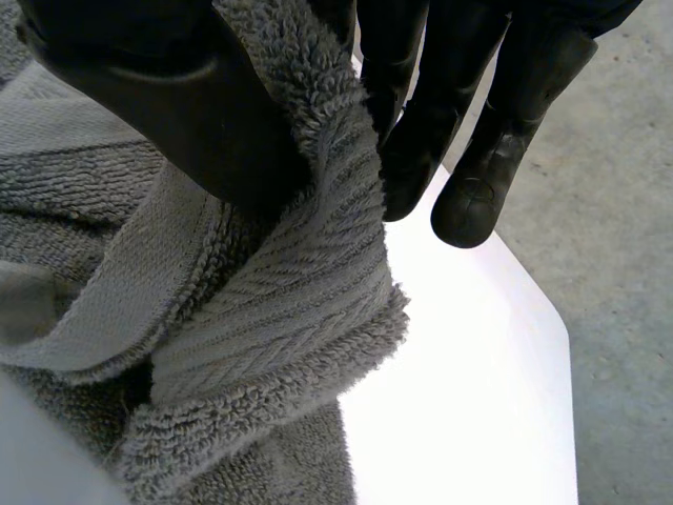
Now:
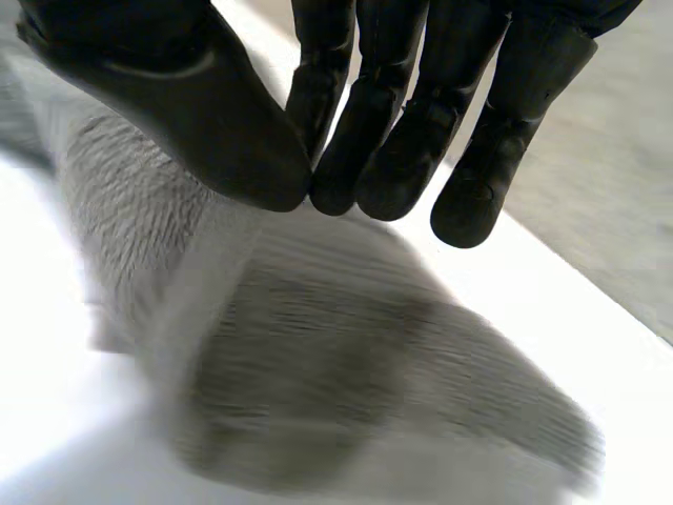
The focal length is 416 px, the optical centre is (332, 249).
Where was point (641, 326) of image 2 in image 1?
[497, 238]
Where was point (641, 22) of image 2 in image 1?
out of view
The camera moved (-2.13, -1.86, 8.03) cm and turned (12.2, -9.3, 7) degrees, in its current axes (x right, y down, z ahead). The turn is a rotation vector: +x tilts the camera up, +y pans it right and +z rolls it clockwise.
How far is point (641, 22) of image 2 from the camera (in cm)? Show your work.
Same point in image 1: out of view, so can't triangulate
Depth ≈ 48.1 cm
